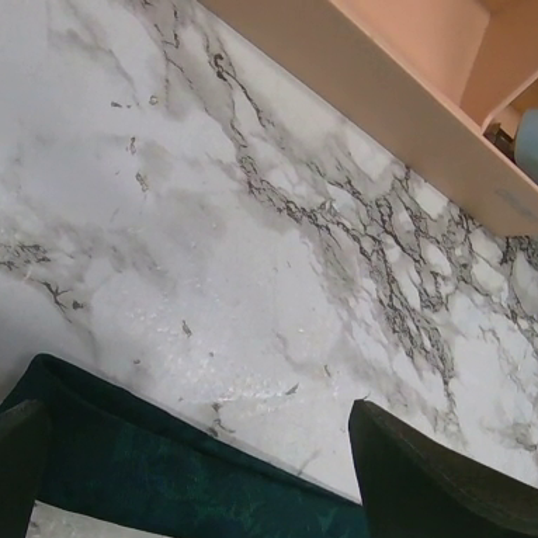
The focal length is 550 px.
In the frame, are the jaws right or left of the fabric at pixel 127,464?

right

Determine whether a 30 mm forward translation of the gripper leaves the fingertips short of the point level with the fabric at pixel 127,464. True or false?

false

